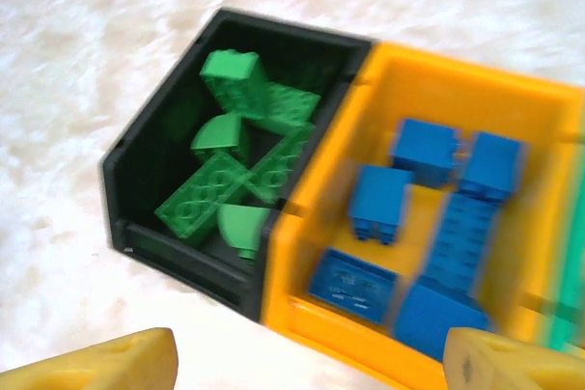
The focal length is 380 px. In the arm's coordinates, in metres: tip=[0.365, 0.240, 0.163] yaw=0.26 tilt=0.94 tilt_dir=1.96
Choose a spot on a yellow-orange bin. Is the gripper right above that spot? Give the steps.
Yellow-orange bin: at (402, 83)
Spot straight below the gripper: (351, 378)
Gap right in the image ~ 0.046 m
Gap up in the image ~ 0.169 m
Image right, in the arm's axes = (cos(yaw), sin(yaw)) = (cos(0.26), sin(0.26)) = (0.966, 0.257)
Image up, in the arm's axes = (-sin(yaw), cos(yaw)) = (-0.257, 0.966)
Move = gap right * image right + gap up * image up = 0.046 * (0.966, 0.257) + 0.169 * (-0.257, 0.966) = (0.001, 0.175) m
New position = tip + move = (0.365, 0.240) + (0.001, 0.175) = (0.366, 0.415) m
Distance to move = sqrt(0.001**2 + 0.175**2) = 0.175 m
Lined up (within 0.02 m)? 0.175 >= 0.02, so no
